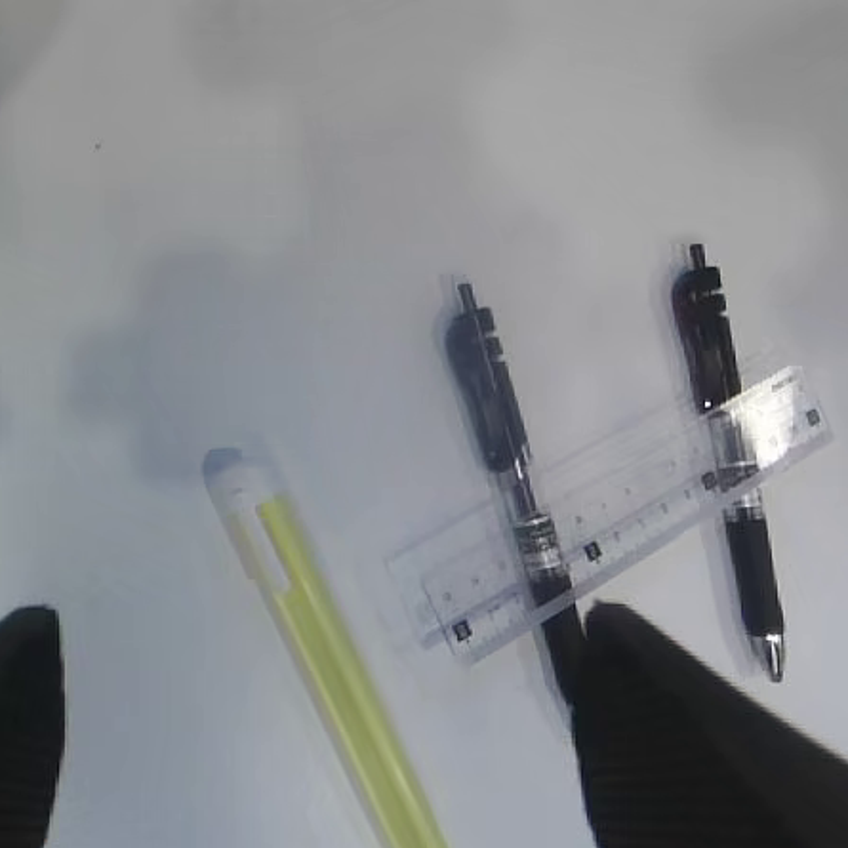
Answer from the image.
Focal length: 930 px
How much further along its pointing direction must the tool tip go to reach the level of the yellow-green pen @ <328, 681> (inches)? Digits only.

4.5

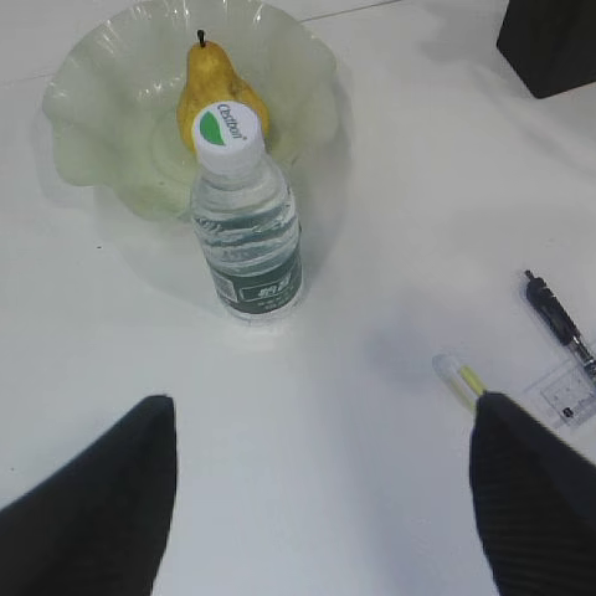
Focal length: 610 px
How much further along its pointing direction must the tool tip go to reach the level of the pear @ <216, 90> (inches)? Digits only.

13.8

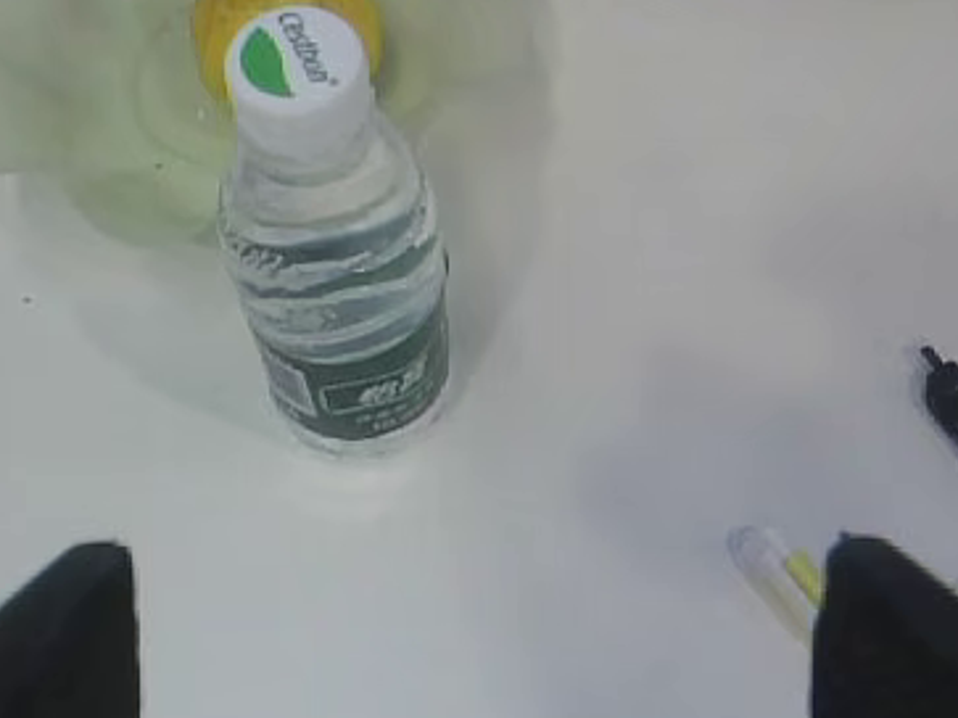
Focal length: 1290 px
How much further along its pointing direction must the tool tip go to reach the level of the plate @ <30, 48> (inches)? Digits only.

15.2

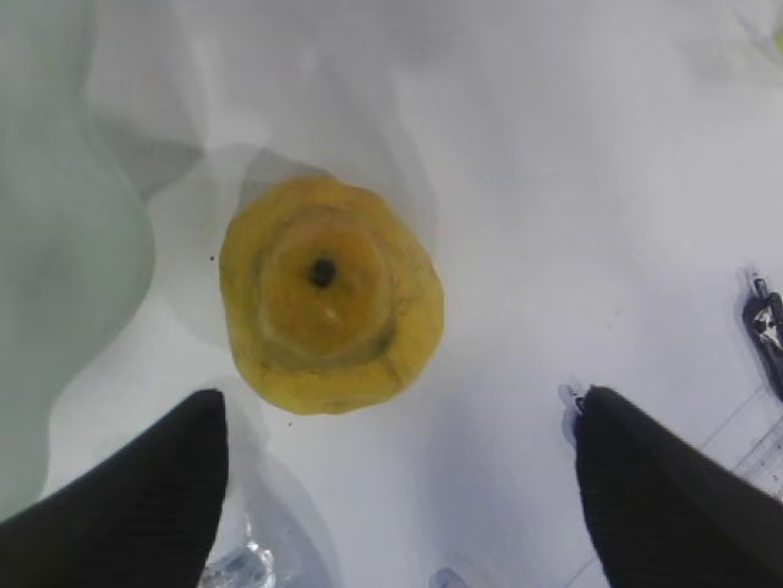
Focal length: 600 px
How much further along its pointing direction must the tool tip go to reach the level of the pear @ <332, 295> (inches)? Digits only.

0.9

